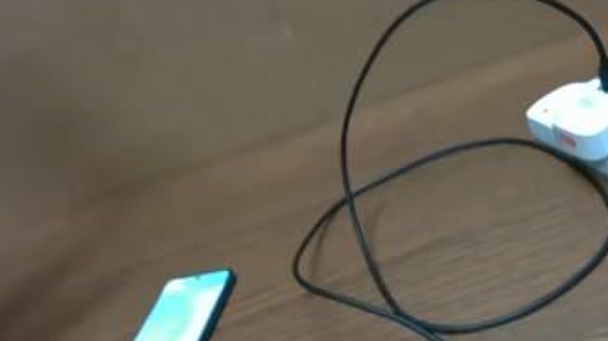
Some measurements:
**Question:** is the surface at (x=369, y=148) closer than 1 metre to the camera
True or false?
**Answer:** True

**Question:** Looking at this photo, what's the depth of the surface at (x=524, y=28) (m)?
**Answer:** Around 0.609 metres

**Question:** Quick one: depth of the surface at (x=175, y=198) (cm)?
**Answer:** Around 72.7 centimetres

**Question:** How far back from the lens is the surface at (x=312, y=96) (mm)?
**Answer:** Around 694 millimetres

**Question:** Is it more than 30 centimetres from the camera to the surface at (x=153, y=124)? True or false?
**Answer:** True

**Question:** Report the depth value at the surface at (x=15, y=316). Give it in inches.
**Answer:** Around 26.5 inches

